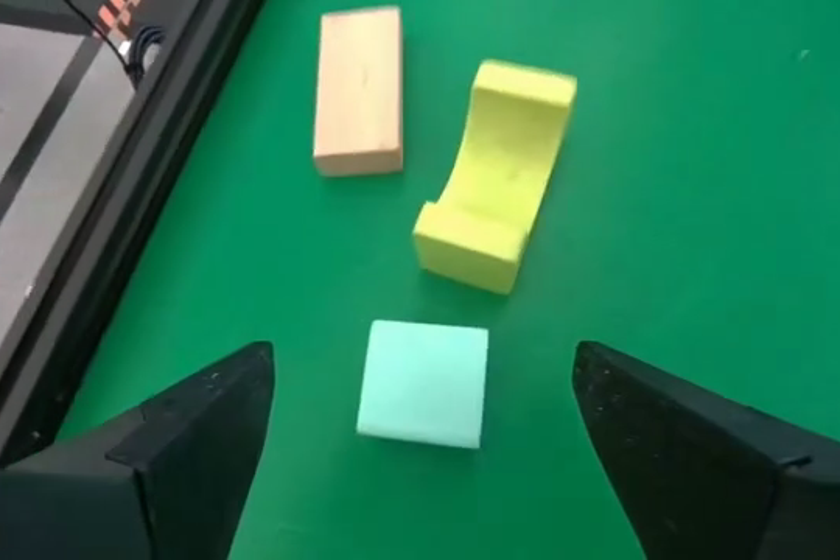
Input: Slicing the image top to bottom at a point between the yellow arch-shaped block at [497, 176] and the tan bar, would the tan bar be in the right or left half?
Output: left
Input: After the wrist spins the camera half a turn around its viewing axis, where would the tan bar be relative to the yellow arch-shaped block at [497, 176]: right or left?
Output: right
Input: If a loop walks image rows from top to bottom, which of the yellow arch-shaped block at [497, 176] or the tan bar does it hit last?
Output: the yellow arch-shaped block
